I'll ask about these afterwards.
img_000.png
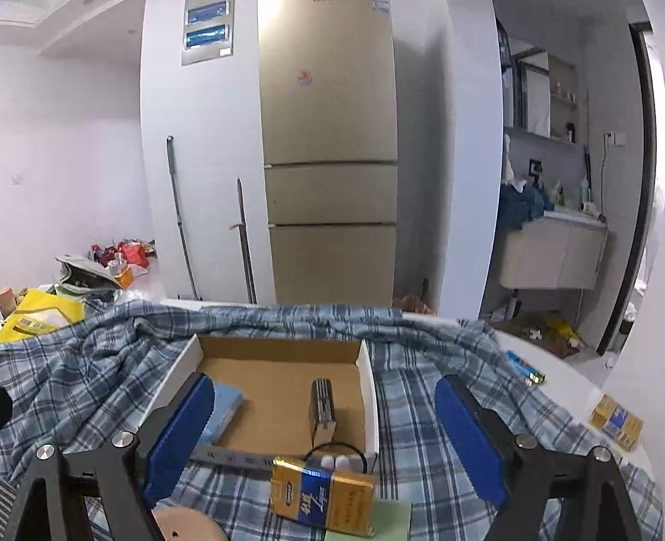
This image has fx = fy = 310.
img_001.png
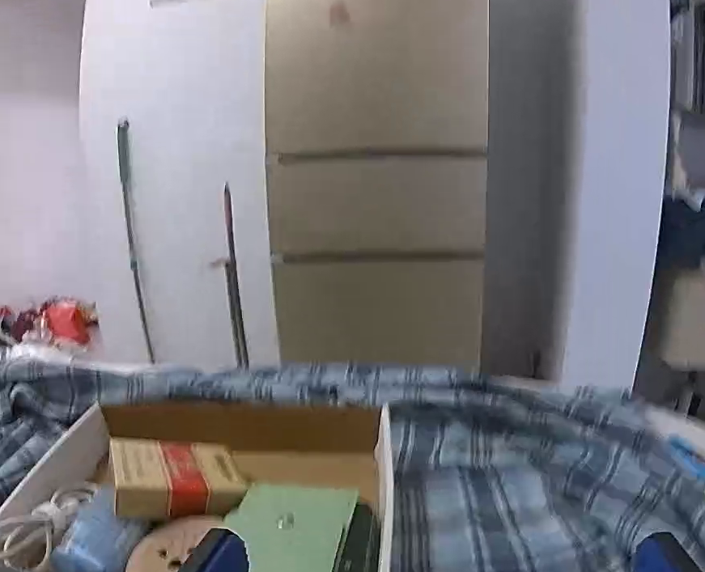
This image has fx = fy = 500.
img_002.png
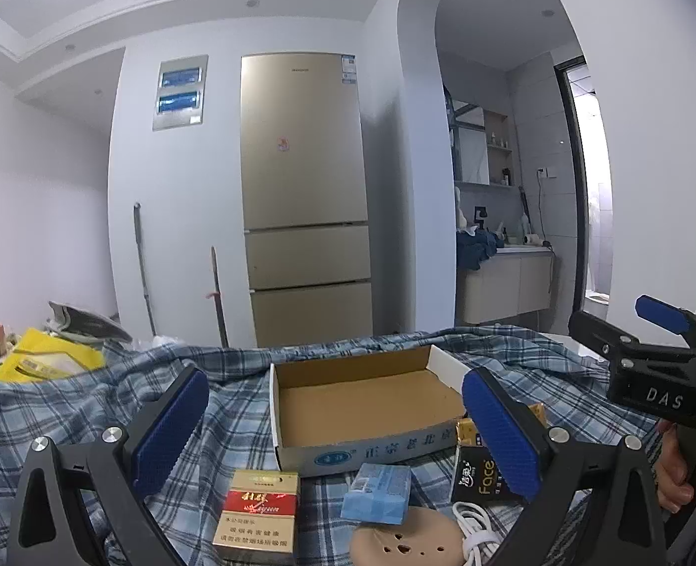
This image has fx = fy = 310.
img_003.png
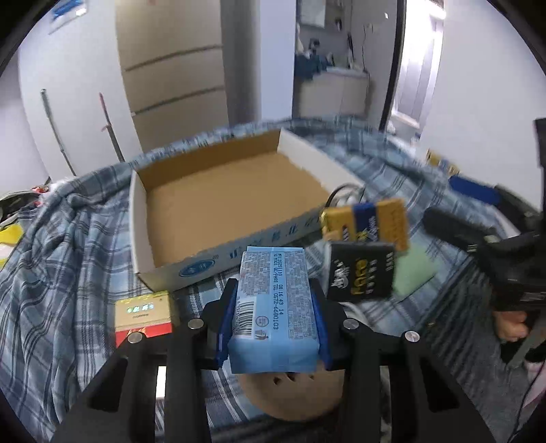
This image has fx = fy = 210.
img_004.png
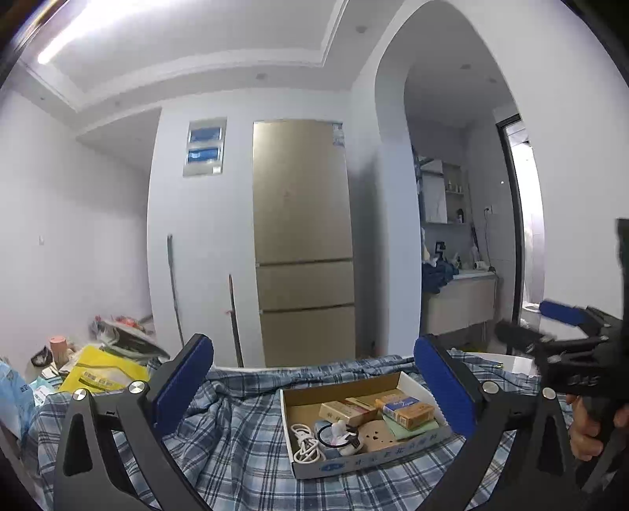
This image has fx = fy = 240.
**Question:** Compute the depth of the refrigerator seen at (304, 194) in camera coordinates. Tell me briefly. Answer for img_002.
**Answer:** 121.3cm or so.

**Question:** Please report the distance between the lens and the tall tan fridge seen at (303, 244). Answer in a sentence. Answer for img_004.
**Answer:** The depth is 126.3cm.

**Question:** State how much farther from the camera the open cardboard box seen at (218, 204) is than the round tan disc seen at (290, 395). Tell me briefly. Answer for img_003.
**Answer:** Around 14.9cm deeper.

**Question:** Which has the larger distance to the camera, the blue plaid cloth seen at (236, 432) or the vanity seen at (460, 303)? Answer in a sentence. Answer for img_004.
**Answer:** It's the vanity.

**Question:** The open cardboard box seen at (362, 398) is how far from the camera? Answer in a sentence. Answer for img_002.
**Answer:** The camera is 37.9cm from the open cardboard box seen at (362, 398).

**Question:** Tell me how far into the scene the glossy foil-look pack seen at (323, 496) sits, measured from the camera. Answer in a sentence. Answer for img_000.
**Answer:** The depth is 19.4cm.

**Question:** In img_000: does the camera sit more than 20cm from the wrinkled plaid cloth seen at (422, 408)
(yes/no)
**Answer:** Yes.

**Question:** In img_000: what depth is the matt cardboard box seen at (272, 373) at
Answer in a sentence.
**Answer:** Its depth is about 39.1cm.

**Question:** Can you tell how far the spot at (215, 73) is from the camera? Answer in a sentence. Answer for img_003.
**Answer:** I'd estimate 83.7cm.

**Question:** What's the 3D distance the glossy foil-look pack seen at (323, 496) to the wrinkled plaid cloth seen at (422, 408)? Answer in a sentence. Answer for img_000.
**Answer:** That's roughly 18.2cm.

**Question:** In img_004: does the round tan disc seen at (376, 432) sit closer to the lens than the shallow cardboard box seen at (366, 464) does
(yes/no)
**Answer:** No.

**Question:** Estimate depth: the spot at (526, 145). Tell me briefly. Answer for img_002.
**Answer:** Approximately 191.6cm.

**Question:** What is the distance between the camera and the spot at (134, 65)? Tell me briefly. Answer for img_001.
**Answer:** 164.0cm or so.

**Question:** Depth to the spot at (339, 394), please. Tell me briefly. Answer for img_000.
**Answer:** 35.9cm.

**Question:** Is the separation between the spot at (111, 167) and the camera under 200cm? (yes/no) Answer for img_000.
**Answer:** No.

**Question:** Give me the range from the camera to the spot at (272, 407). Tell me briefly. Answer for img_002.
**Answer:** Estimated at 28.5cm.

